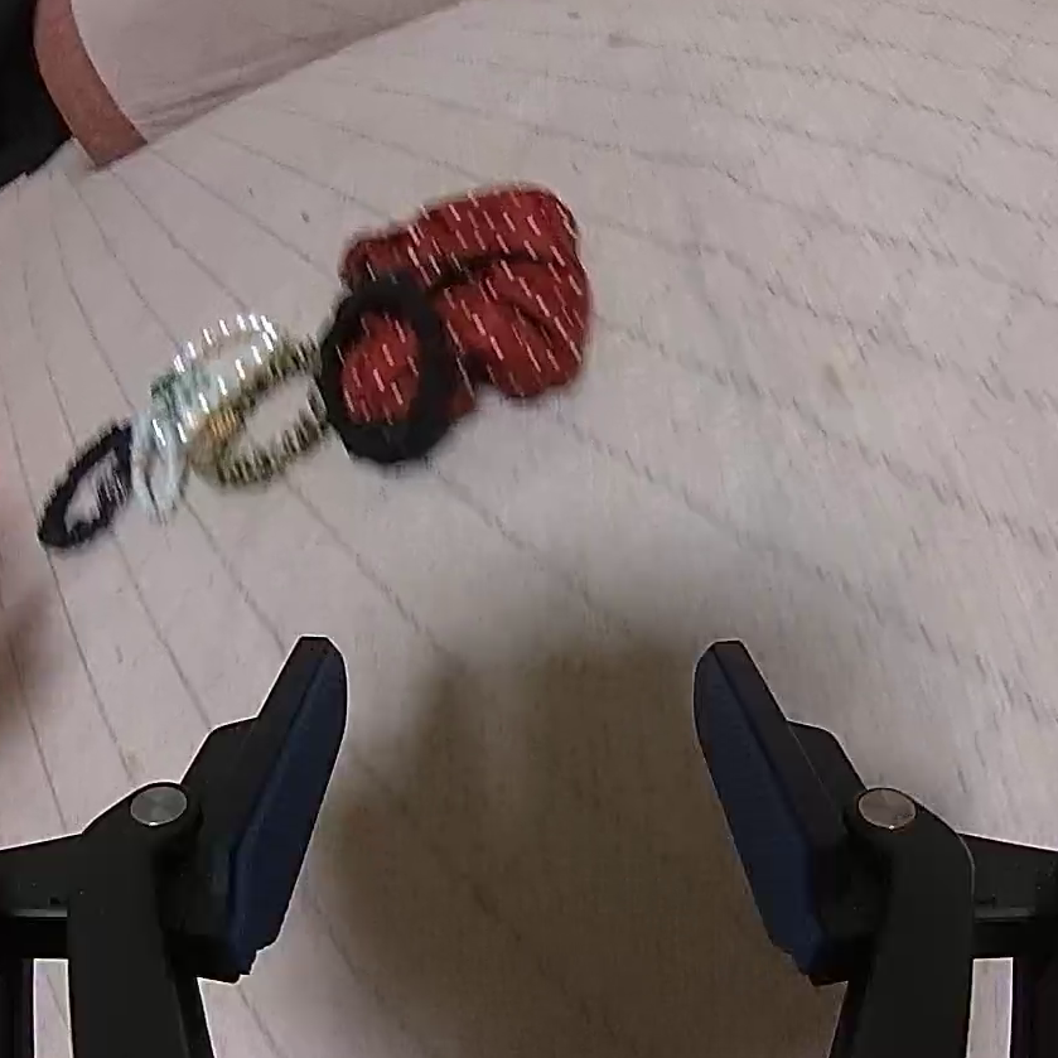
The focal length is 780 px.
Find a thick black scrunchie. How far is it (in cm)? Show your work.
Position in the image: (407, 439)
Edges: (359, 287), (414, 460)
Span in the image = sqrt((414 - 359)**2 + (460 - 287)**2) = 182 px
Physical span ~ 5.5 cm
Distance = focal length * physical span / span in the image = 780 * 5.5 / 182 = 23.6 cm
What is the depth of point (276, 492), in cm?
24.4
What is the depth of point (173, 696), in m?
0.212
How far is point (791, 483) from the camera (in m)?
0.175
